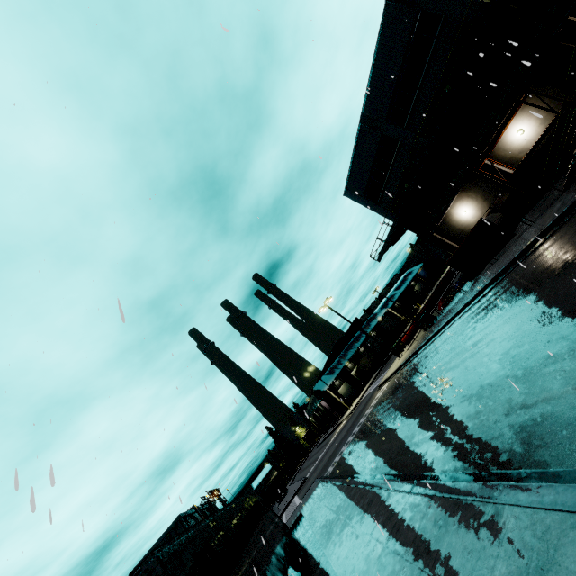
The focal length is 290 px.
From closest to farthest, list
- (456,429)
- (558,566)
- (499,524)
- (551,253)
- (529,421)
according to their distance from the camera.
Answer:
(558,566)
(499,524)
(529,421)
(456,429)
(551,253)

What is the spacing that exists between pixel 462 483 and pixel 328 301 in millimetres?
28791

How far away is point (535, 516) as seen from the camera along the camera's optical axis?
353 centimetres

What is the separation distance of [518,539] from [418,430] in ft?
25.5

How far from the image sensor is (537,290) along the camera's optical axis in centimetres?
909

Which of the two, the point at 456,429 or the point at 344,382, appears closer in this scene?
the point at 456,429

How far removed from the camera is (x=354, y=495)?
457 inches

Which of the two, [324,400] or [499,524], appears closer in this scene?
[499,524]

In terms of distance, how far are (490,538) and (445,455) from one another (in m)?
3.76

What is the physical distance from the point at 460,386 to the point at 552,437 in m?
5.52

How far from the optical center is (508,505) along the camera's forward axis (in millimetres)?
4012

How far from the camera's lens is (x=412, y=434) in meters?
11.0

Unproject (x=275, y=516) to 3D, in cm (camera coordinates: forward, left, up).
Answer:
(1642, 69, -1301)

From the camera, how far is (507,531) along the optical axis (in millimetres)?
3754

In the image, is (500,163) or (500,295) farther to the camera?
(500,163)

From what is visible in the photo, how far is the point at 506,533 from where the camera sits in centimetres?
375

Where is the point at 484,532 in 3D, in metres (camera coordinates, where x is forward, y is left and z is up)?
(4.09, -2.79, -3.47)

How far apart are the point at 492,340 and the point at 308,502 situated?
65.6ft

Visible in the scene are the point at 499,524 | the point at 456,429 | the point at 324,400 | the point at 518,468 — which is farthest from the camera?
the point at 324,400

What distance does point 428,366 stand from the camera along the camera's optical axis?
53.6 feet

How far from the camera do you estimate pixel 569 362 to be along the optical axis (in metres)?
5.36

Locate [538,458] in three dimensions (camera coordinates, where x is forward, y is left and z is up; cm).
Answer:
(450, -391, -266)

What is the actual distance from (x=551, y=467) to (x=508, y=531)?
118cm
